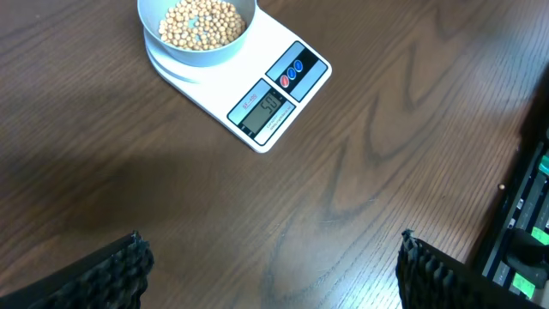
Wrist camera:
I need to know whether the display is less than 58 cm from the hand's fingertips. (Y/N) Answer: Y
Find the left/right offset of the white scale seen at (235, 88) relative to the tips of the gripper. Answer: left by 4.8 cm
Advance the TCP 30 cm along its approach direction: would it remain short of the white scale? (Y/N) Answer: N
